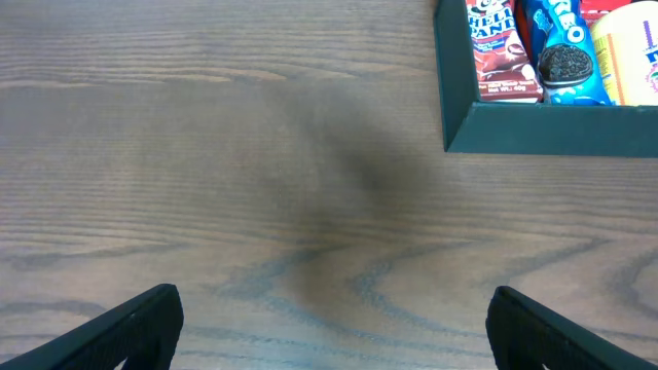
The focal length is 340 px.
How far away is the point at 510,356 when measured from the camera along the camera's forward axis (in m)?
0.083

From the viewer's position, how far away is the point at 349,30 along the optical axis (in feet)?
1.258

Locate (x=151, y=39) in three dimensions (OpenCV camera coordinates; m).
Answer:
(-0.215, -0.174, 0.394)

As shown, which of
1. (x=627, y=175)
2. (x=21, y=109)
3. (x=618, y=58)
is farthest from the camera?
(x=21, y=109)

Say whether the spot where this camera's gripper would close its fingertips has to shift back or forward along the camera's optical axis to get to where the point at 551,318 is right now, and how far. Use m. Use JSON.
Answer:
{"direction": "back", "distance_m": 0.023}

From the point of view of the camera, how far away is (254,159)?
32.4 centimetres

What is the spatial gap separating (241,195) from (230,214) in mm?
19

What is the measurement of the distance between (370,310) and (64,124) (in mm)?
367

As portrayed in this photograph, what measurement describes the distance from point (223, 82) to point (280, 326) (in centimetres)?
25.6

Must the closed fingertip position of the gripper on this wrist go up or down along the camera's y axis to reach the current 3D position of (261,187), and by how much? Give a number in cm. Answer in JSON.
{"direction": "up", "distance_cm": 3.2}

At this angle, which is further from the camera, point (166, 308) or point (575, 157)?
point (575, 157)

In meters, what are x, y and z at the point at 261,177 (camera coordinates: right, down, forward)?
(-0.067, -0.008, 0.317)

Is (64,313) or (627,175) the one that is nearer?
(64,313)

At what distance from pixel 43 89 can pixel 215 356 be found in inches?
13.95

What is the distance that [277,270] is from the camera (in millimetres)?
283

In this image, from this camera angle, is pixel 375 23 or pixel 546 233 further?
pixel 375 23

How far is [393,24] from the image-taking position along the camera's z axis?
0.384 metres

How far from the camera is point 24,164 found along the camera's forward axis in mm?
335

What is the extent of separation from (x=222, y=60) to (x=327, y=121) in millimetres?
147

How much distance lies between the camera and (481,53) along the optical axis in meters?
0.298

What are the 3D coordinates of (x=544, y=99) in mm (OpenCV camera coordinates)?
(178, -72, 278)

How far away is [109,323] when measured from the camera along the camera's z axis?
69 millimetres

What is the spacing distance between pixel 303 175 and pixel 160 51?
9.29 inches

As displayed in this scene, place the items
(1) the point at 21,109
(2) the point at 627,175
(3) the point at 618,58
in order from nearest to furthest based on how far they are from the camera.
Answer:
(3) the point at 618,58, (2) the point at 627,175, (1) the point at 21,109

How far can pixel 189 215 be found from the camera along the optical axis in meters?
0.305

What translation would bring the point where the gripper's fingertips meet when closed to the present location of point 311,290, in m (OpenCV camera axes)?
(-0.016, 0.053, 0.180)

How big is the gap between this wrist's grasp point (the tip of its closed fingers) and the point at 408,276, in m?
0.196
